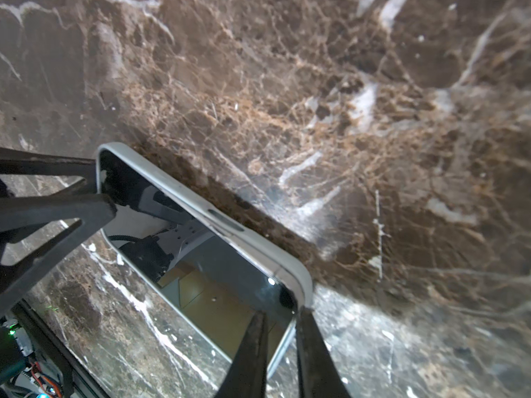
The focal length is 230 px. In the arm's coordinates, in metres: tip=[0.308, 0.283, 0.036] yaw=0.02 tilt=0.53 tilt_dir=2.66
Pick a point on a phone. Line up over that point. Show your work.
Phone: pixel (219, 272)
Going straight down, the gripper lands at: (301, 289)
Offset right in the picture: about -0.049 m
Offset up in the picture: about -0.002 m
Picture right, in the arm's axes = (cos(yaw), sin(yaw)) = (cos(0.02), sin(0.02)) = (1.000, 0.020)
Picture up, in the arm's axes = (-sin(yaw), cos(yaw)) = (-0.020, 1.000)
Move = offset right * picture right + offset up * picture up = -0.049 * (1.000, 0.020) + (-0.002) * (-0.020, 1.000) = (-0.049, -0.003) m
Goal = tip + move = (0.308, 0.283) + (-0.049, -0.003) = (0.259, 0.280) m
Distance to move = sqrt((-0.049)^2 + (-0.003)^2) = 0.049 m
Lined up before moving (within 0.02 m)? 0.049 >= 0.02, so no
